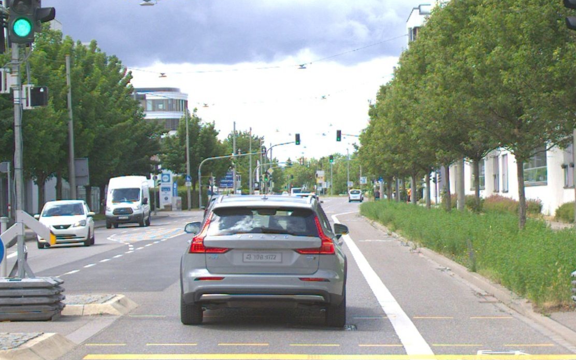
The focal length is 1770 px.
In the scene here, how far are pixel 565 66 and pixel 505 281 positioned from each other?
3444 mm

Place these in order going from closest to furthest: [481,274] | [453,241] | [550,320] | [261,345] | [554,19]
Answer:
[261,345]
[550,320]
[554,19]
[481,274]
[453,241]

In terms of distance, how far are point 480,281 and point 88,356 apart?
14502mm

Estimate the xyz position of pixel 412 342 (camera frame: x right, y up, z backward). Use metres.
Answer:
(1.27, -1.64, -17.96)

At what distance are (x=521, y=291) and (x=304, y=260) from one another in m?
7.05

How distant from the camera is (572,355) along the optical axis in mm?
16597

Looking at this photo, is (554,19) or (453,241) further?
(453,241)

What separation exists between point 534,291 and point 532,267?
0.35m

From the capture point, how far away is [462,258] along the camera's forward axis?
122ft

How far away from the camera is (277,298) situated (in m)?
18.7

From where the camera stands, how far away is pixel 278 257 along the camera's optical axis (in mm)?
18743

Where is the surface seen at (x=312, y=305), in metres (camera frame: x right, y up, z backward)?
(0.26, -1.30, -18.56)

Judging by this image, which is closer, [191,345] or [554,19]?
[191,345]

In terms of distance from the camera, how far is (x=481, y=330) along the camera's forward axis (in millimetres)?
19632

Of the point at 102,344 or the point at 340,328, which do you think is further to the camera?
the point at 340,328

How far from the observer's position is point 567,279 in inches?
859

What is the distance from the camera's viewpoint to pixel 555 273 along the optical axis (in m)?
22.0

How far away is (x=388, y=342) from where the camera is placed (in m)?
18.0

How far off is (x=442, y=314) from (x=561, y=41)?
6.29 m

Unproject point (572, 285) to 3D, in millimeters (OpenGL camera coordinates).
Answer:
(3481, -1284, -21658)

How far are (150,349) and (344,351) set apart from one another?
1.87 m

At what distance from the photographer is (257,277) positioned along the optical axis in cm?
1863

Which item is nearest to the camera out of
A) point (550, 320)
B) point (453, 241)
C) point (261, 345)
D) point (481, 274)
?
point (261, 345)
